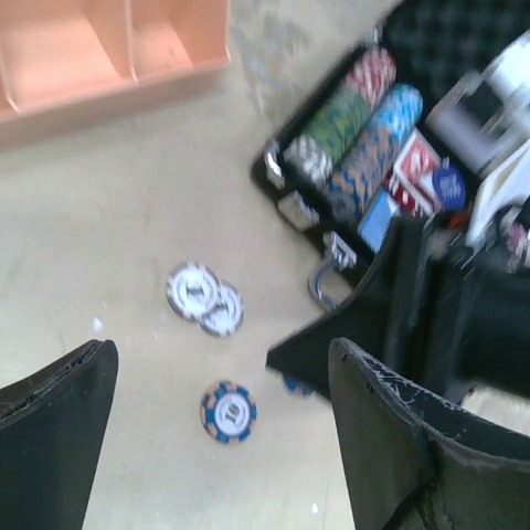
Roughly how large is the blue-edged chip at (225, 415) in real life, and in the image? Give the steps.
Actual size ~ 4.0 cm
Endpoints: (215, 440), (239, 385)
Size in pixels = sqrt((239 - 215)**2 + (440 - 385)**2) = 60 px
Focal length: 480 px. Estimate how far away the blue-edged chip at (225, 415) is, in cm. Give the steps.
Depth = focal length * actual size / size in pixels = 480 * 4.0 / 60 = 32.0 cm
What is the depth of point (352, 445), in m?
0.116
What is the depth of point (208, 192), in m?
0.363
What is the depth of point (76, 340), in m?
0.289
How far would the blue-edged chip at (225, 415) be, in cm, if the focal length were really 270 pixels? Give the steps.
Depth = focal length * actual size / size in pixels = 270 * 4.0 / 60 = 18.0 cm
